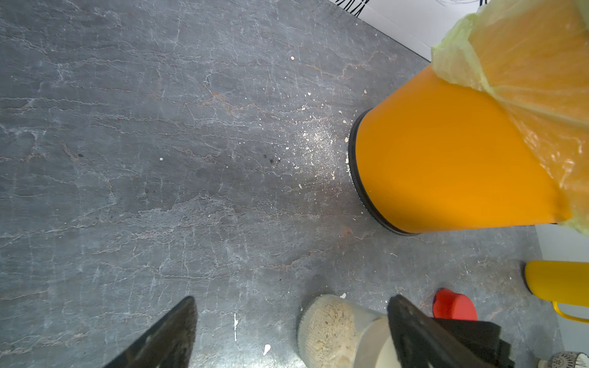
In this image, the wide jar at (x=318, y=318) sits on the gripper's right.
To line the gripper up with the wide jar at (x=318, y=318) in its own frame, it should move 29 millimetres to the right and 139 millimetres down.
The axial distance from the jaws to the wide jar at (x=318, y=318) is 80 millimetres.
